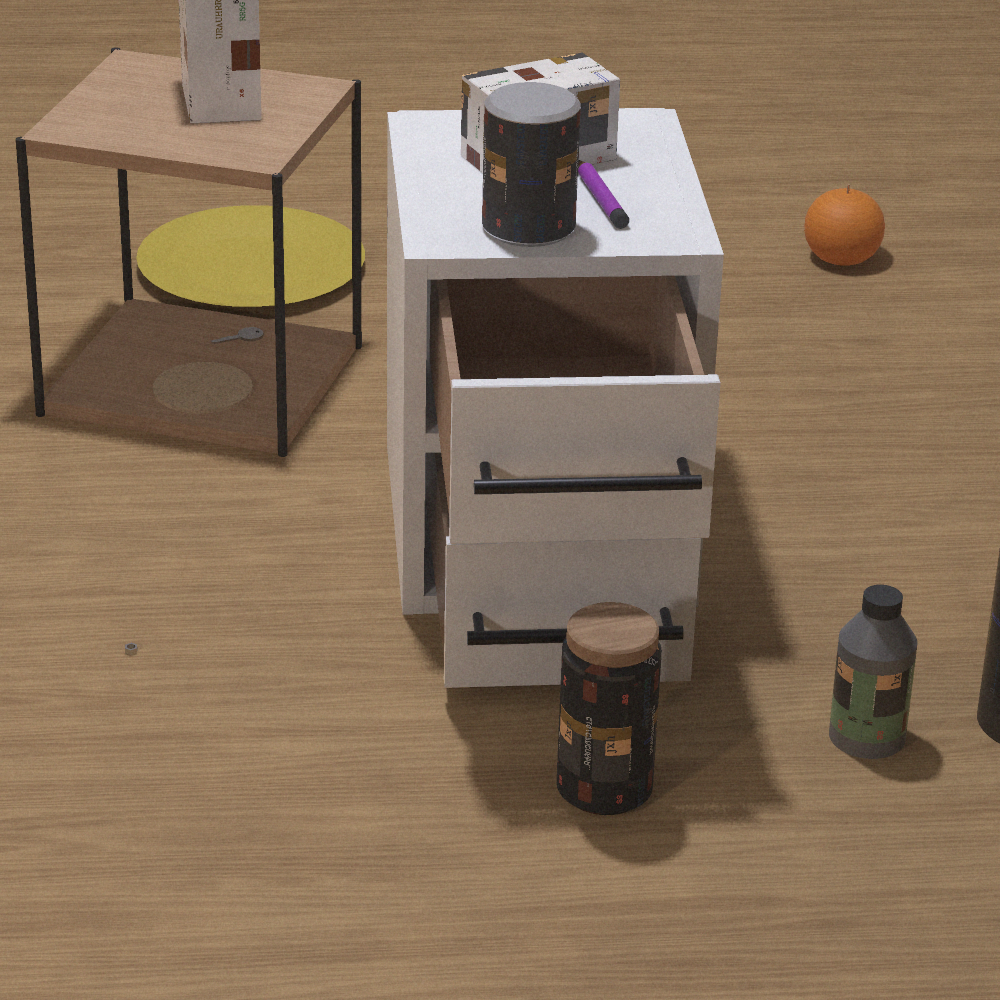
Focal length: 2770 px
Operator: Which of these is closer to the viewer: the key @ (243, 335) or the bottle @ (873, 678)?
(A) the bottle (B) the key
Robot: A
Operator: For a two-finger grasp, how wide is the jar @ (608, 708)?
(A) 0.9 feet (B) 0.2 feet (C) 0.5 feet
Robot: B
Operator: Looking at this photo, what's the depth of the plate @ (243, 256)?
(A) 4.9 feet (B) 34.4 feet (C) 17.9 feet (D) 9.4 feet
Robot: D
